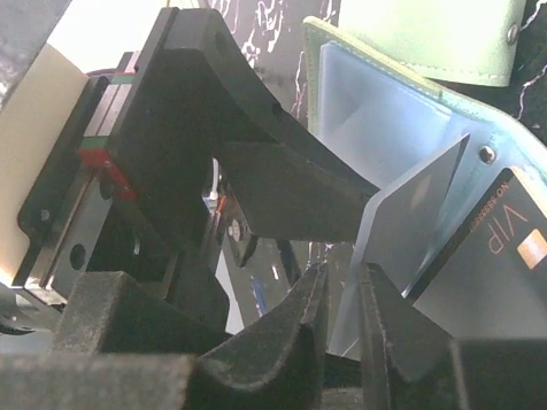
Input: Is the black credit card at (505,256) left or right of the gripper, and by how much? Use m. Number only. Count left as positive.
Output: -0.053
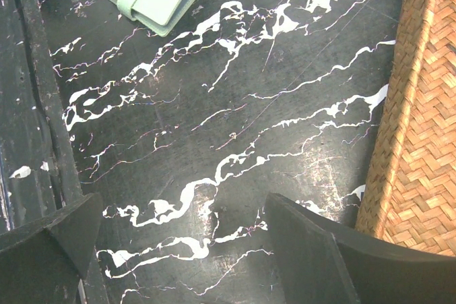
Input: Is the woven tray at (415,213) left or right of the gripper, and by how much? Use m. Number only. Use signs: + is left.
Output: -0.162
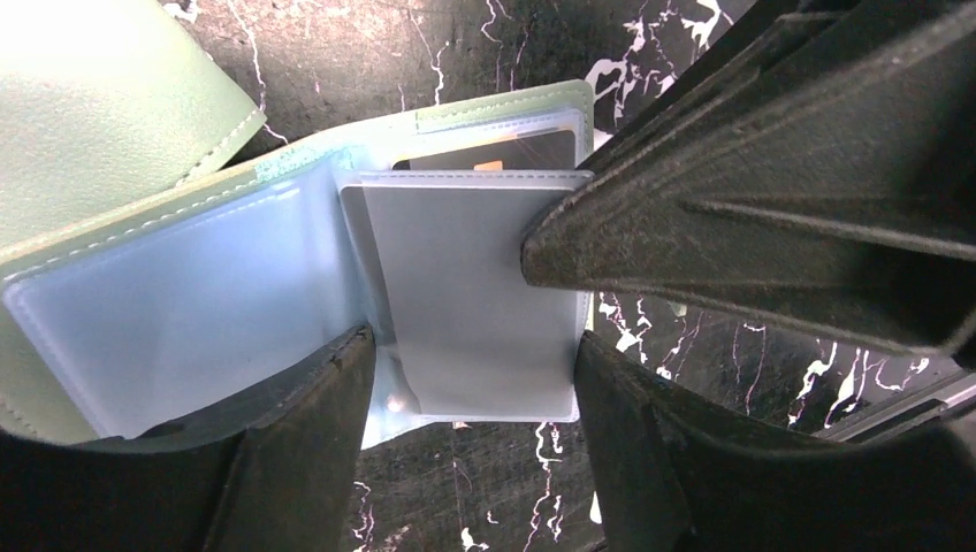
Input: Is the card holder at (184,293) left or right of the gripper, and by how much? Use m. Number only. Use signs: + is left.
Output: 0.058
